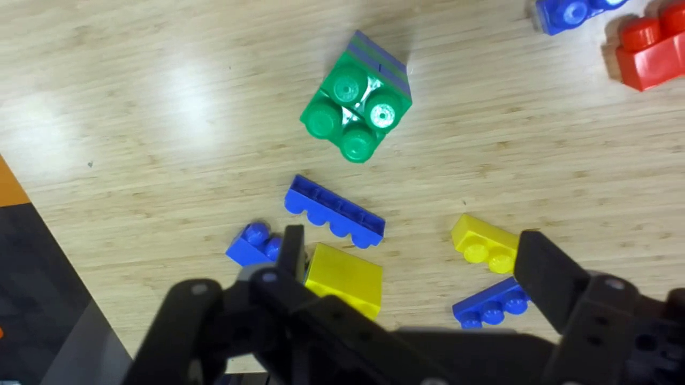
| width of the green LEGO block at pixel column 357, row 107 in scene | 2.4 inches |
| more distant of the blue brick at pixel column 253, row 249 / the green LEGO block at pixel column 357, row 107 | The blue brick |
